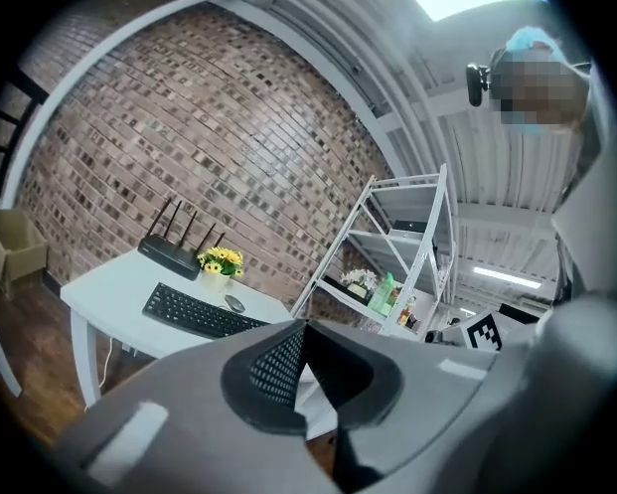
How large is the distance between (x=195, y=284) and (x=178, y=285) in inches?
3.26

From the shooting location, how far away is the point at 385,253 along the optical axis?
104.8 cm

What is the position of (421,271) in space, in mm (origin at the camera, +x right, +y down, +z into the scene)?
(750, 165, 860)

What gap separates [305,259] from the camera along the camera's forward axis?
1021mm

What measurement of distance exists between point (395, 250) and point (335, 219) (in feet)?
1.684

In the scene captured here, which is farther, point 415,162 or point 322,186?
point 415,162

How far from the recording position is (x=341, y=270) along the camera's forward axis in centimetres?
122.1

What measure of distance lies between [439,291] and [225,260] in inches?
60.09

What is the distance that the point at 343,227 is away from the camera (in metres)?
1.087

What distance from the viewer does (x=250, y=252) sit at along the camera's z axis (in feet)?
2.696

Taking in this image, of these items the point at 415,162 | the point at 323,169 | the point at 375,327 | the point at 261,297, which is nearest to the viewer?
the point at 261,297

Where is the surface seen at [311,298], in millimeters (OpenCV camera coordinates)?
(24, 396, 1113)

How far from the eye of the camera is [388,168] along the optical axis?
53.46 inches

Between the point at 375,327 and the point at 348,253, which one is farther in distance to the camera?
the point at 375,327

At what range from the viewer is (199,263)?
0.554 m

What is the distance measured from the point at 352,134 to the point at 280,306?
141.1 centimetres

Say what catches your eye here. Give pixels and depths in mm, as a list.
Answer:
- mouse (233, 304): 518 mm

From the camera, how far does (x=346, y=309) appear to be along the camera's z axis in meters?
1.360
